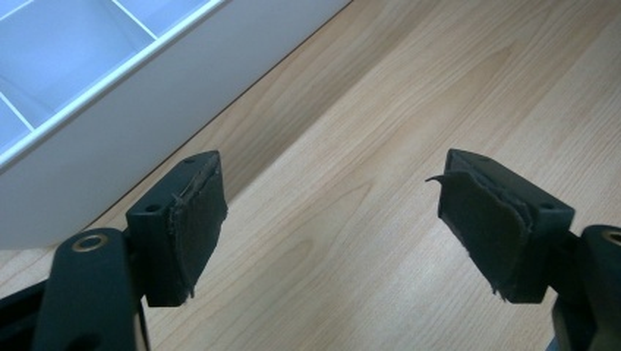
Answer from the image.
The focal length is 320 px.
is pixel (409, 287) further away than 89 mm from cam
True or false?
true

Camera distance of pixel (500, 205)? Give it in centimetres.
~7.7 cm

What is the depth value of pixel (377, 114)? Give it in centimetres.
~20.0 cm

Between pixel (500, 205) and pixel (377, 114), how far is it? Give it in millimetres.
~131 mm

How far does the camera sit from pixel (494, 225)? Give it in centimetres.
~8.0 cm

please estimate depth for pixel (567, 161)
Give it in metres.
~0.197 m

